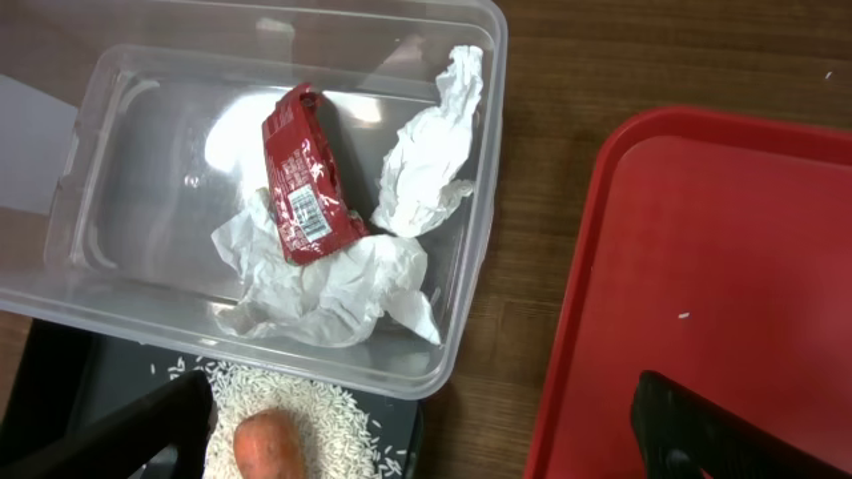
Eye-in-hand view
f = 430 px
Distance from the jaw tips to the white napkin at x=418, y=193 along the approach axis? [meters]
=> Roughly 0.171 m ahead of the tips.
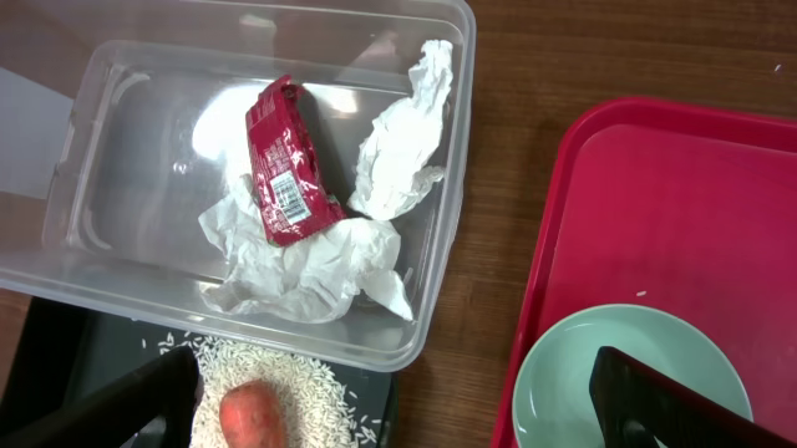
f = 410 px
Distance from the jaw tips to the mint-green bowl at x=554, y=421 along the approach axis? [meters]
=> Roughly 0.106 m ahead of the tips.
